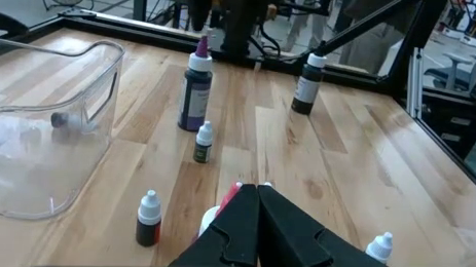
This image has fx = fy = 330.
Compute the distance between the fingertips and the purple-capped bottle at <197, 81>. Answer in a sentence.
From the fingertips, the distance to the purple-capped bottle at <197, 81> comes to 0.310 meters.
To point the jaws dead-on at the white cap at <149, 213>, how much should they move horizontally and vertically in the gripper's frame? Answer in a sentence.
The lateral and vertical move bringing the gripper in line with the white cap at <149, 213> is 0.072 meters left and 0.078 meters down.
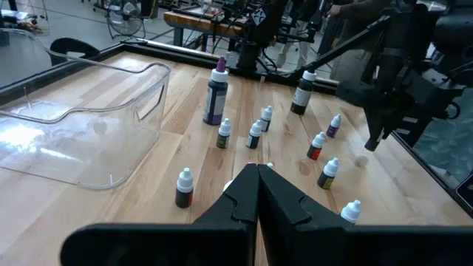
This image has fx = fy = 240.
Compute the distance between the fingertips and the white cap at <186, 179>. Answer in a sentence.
From the fingertips, the distance to the white cap at <186, 179> comes to 0.156 meters.
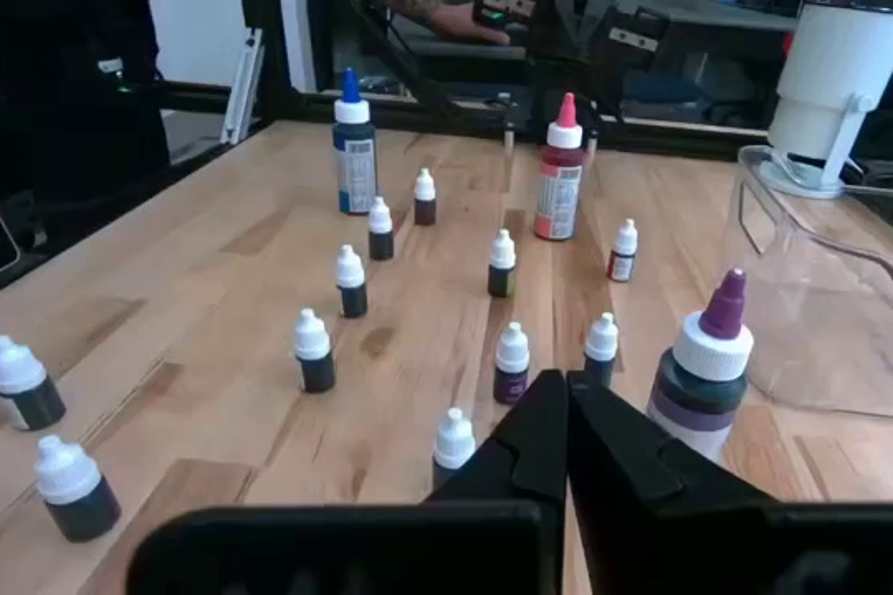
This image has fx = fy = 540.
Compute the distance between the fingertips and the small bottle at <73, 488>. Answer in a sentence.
From the fingertips, the distance to the small bottle at <73, 488> comes to 0.199 meters.
